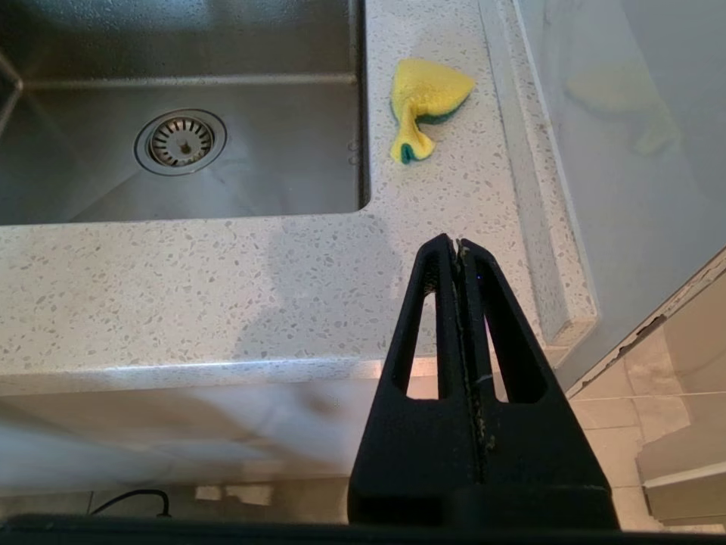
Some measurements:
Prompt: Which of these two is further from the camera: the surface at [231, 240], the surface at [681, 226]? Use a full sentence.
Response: Checking the surface at [231, 240] against the surface at [681, 226], the farther from the camera turns out to be the surface at [231, 240].

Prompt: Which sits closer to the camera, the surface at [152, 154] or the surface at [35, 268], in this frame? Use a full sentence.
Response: Of the surface at [152, 154] and the surface at [35, 268], the camera is closer to the surface at [35, 268].

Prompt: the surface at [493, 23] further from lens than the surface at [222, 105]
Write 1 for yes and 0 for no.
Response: 0

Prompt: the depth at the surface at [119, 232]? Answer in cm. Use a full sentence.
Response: The depth of the surface at [119, 232] is 32.9 centimetres.

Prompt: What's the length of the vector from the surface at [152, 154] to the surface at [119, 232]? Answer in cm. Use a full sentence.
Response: distance from the surface at [152, 154] to the surface at [119, 232] is roughly 37.4 centimetres

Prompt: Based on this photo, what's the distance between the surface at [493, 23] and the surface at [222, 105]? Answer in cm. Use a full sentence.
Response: The surface at [222, 105] lies at a distance from the surface at [493, 23] of about 42.8 centimetres.

